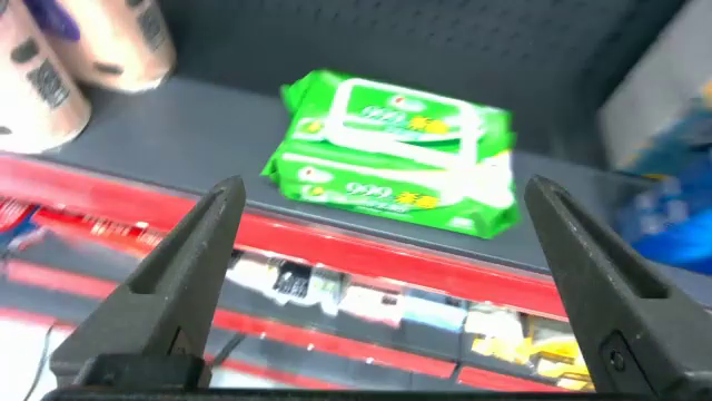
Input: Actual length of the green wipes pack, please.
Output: ~6.9 in
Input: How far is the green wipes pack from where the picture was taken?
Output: ~10.8 in
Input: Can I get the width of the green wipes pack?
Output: ~4.3 in
